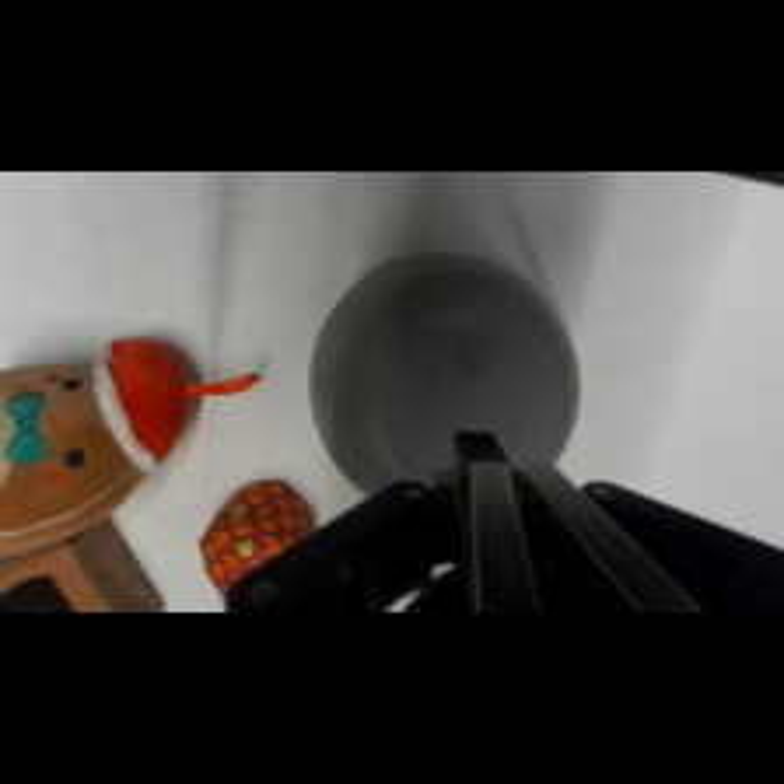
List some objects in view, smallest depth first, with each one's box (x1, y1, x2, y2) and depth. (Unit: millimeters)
1. gingerbread plush toy: [0, 340, 259, 556]; 208 mm
2. gray bowl: [312, 256, 581, 494]; 223 mm
3. orange patterned ball: [200, 480, 315, 595]; 254 mm
4. brown wooden box: [0, 522, 164, 612]; 265 mm

